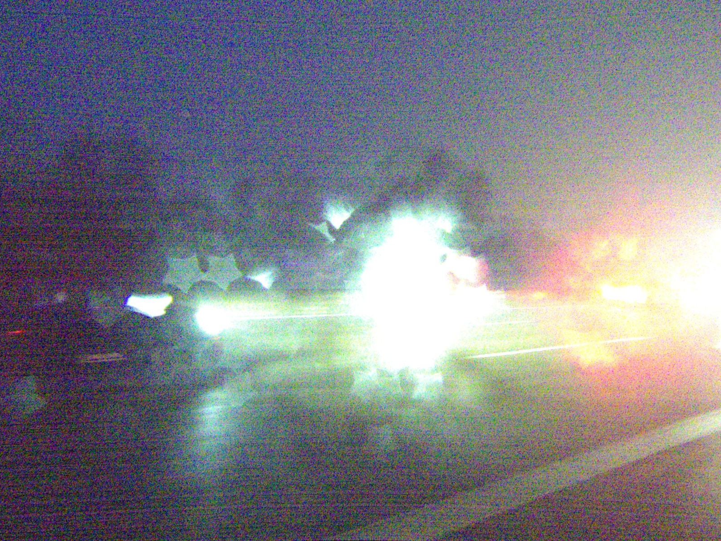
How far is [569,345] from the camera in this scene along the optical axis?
9.42 meters

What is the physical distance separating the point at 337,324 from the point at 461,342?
3.70 meters

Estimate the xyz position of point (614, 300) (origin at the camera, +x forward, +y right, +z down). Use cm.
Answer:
(2065, 1181, 133)

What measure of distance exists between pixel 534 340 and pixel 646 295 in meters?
15.5

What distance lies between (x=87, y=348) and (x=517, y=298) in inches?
774

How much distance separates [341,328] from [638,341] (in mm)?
6890

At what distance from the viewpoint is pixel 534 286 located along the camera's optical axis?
74.4ft

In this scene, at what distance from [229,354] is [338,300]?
8.97m

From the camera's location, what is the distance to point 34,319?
518 cm

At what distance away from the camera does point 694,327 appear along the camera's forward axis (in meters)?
13.1

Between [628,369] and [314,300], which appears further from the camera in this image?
[314,300]

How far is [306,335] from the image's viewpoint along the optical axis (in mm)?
9783

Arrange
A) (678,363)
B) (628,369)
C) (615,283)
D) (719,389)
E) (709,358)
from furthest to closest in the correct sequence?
(615,283) → (709,358) → (678,363) → (628,369) → (719,389)

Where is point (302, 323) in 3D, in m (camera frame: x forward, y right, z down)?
(11.98, -1.59, 1.37)

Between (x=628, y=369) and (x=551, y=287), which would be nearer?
(x=628, y=369)

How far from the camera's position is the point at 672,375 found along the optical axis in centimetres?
682

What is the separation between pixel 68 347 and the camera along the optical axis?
556cm

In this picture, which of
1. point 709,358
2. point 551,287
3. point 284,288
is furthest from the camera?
point 551,287

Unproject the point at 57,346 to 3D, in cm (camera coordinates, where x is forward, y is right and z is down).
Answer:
(542, -371, 89)

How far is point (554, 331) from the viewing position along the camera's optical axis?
37.8 ft

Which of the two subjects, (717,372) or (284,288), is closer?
(717,372)

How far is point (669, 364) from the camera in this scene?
7486mm

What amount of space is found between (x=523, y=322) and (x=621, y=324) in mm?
2816
